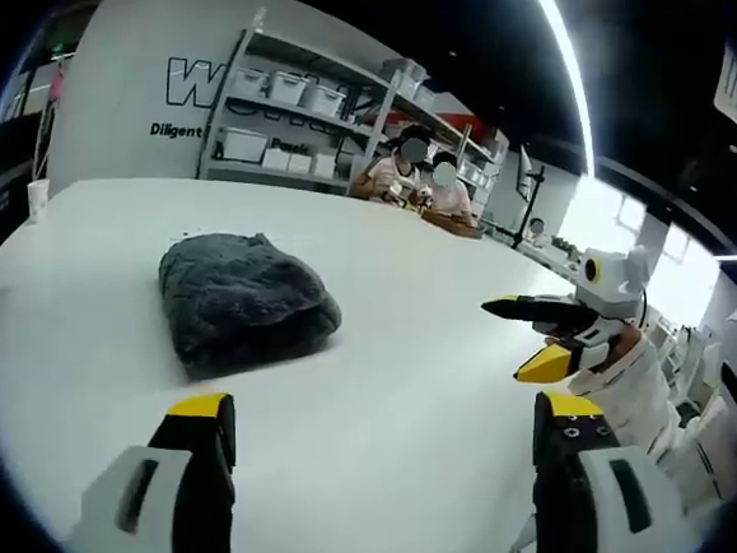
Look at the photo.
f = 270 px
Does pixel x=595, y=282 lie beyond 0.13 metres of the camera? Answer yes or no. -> Yes
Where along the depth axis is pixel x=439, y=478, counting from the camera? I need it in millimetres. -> 164 millimetres
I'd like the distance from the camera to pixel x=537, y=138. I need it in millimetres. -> 4069 millimetres
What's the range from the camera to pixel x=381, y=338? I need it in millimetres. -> 328 millimetres
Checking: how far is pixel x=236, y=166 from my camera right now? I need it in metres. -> 1.893 metres
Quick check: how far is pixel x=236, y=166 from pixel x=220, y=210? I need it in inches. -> 65.8 inches
